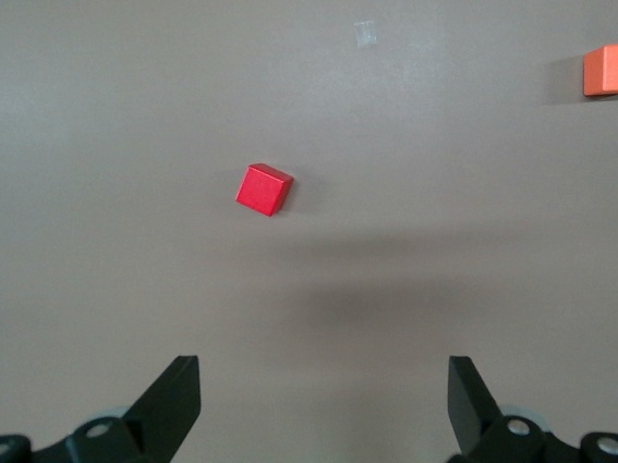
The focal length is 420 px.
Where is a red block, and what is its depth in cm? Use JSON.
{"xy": [265, 187], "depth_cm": 50.6}
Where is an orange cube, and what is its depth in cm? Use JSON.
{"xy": [616, 68], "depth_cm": 46.8}
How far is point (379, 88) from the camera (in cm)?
52.9
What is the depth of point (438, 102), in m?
0.526
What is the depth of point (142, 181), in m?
0.570
